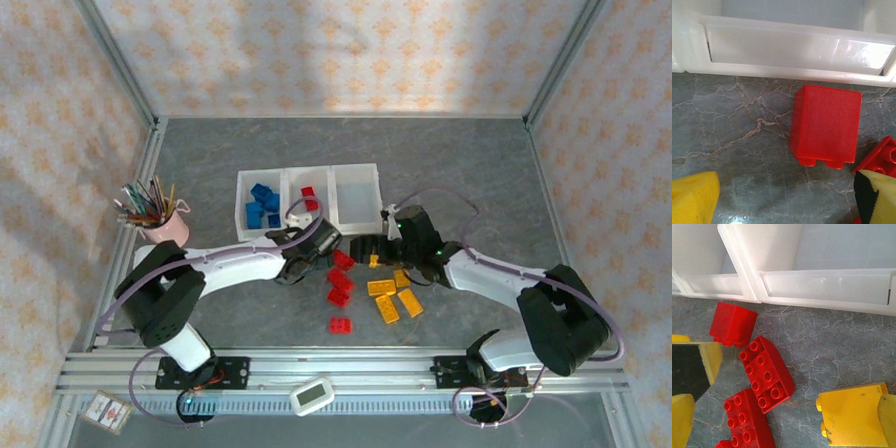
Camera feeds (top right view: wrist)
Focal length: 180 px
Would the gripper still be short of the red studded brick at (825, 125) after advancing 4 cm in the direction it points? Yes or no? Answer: No
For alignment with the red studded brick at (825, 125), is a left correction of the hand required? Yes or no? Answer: No
